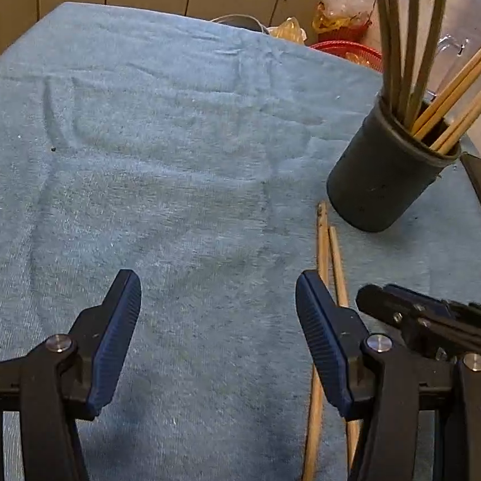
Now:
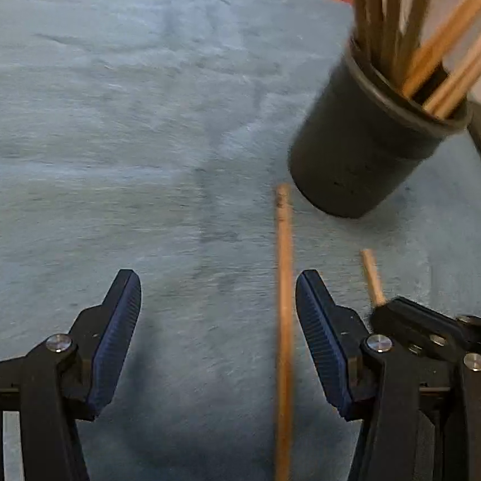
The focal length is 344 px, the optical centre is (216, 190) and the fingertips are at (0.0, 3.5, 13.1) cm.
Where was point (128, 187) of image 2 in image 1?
[210, 187]
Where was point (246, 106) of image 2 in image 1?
[297, 144]
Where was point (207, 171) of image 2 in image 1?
[269, 185]
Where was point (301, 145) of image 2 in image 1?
[336, 173]
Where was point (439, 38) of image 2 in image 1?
[444, 97]
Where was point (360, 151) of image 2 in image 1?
[381, 176]
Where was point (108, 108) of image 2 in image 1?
[193, 130]
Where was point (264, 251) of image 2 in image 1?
[307, 245]
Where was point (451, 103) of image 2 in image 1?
[449, 144]
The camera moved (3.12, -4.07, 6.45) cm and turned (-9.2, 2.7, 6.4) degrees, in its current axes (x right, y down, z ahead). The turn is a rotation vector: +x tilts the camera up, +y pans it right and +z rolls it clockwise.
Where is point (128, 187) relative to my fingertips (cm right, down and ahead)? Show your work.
In image 1: (210, 187)
Lens distortion: small
With the camera's turn undone = (210, 187) rotated by (9.2, -2.7, -6.4) degrees = (190, 133)
Shift in x = 190 - 128 = 62 px
Pixels from centre = 190 - 216 = -26 px
Depth = (focal length * move right - pixels from centre * move ahead) / shift = (344 * 3.12 - (-26) * 6.45) / 62 = (1073.28 - (-167.7)) / 62 = 1240.98 / 62 = 20.0 cm
Right of the camera = (x - centre x) * depth / focal length = (128 - 216) * 20.0 / 344 = -5.1 cm
Down from the camera = (y - centre y) * depth / focal length = (187 - 190) * 20.0 / 344 = -0.2 cm
From the fingertips = (right, down, depth) - fingertips = (-5.1, -0.2, 20.0) - (0.0, 3.5, 13.1) = (-5.1, -3.7, 6.9) cm
Would the fingertips close on that exact spot? no
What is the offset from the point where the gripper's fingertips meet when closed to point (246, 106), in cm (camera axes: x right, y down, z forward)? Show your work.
In image 1: (297, 144)
Lens distortion: small
With the camera's turn undone = (297, 144) rotated by (9.2, -2.7, -6.4) degrees = (274, 79)
Shift in x = 274 - 246 = 28 px
Pixels from centre = 274 - 216 = 58 px
Depth = (focal length * move right - pixels from centre * move ahead) / shift = (344 * 3.12 - 58 * 6.45) / 28 = (1073.28 - 374.1) / 28 = 699.18 / 28 = 25.0 cm
Right of the camera: about 2.3 cm
Down from the camera: about -6.2 cm
From the fingertips = (right, down, depth) - fingertips = (2.3, -6.2, 25.0) - (0.0, 3.5, 13.1) = (2.3, -9.7, 11.9) cm
Would the fingertips close on that exact spot? no
